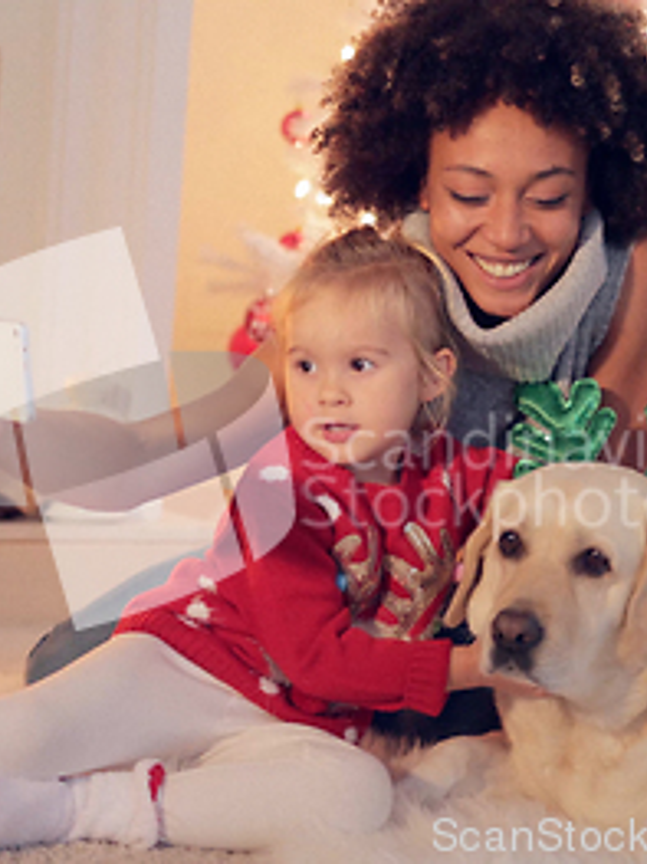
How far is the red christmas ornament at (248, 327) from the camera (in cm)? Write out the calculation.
Edge pixels: (271, 298), (233, 366)
True span ~ 24.7 cm
Apparent span = sqrt((271 - 233)**2 + (366 - 298)**2) = 78 px
Focal length ~ 1180 px
Distance = focal length * true span / apparent span = 1180 * 24.7 / 78 = 373.7 cm
